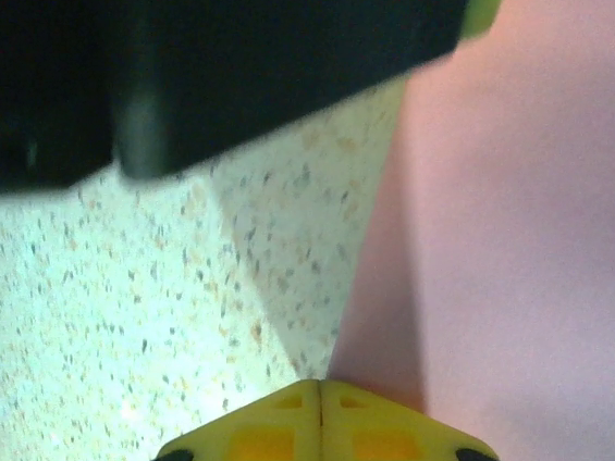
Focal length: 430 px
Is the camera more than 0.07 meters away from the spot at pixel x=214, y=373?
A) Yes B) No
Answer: A)
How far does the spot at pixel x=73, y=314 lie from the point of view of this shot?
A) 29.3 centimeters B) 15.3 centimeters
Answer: B)
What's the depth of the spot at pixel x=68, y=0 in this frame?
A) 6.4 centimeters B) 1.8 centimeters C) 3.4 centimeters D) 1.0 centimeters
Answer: C)
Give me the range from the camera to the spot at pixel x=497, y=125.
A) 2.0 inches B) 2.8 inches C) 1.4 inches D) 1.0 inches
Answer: B)
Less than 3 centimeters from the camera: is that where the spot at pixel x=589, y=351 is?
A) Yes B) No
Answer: B)
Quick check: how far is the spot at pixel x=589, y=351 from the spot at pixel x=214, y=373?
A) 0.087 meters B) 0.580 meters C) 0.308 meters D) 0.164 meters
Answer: A)
